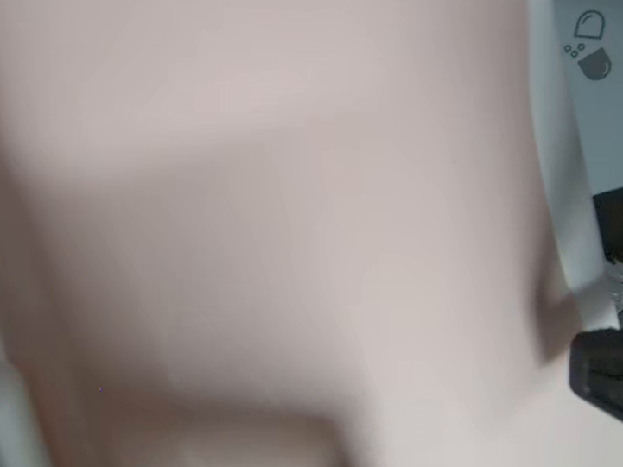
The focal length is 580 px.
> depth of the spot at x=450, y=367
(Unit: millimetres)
about 131 mm
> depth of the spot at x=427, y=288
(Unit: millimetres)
about 124 mm
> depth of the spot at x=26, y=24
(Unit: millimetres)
about 66 mm
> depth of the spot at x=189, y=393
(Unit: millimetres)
about 88 mm
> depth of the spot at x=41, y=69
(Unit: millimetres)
about 68 mm
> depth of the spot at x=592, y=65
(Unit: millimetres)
about 402 mm
